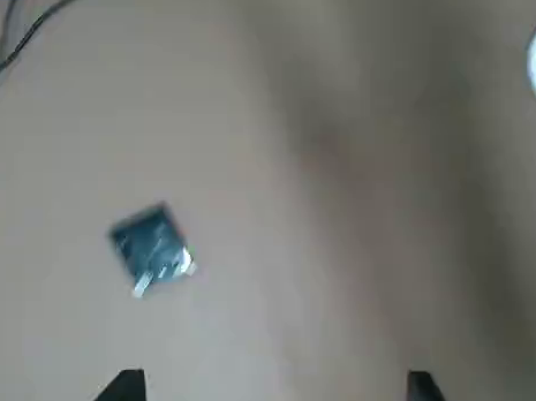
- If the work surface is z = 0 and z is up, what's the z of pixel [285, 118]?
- 0.0 cm
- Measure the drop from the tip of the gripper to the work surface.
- 40.0 cm
